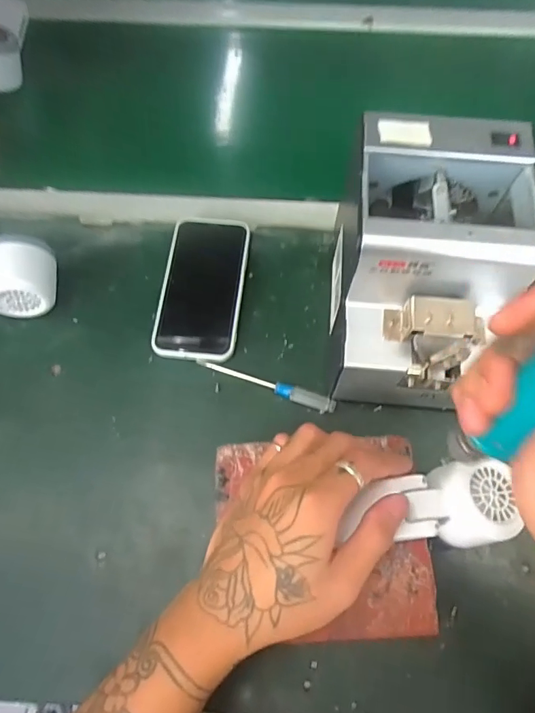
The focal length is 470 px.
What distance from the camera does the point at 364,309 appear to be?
353 millimetres

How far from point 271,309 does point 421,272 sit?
165 mm

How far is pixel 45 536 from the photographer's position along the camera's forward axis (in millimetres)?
399

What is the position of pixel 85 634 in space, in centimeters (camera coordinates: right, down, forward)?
(-15.2, 23.4, 39.9)

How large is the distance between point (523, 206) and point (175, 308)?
0.29m

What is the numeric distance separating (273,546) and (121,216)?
1.194ft

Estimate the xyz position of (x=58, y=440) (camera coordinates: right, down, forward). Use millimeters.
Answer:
(-184, 74, 418)

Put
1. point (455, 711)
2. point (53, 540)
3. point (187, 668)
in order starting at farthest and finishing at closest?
1. point (53, 540)
2. point (455, 711)
3. point (187, 668)

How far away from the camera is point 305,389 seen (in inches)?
16.13

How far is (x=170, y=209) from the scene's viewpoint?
489mm

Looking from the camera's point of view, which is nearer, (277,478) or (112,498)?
(277,478)

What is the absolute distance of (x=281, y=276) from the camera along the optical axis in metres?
0.46

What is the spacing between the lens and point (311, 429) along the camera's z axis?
32.3cm

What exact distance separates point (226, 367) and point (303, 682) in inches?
9.44

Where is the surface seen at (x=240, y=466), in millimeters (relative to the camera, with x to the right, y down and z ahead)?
(-19, 80, 346)

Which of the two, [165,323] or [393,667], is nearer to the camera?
[393,667]

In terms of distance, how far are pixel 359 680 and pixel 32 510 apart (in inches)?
11.27

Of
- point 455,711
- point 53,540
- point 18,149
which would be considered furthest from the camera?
point 18,149

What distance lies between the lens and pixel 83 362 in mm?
432

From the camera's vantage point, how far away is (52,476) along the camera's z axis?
412mm

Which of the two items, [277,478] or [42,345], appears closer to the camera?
[277,478]

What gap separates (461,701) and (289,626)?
0.16 meters

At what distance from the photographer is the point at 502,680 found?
1.083 ft
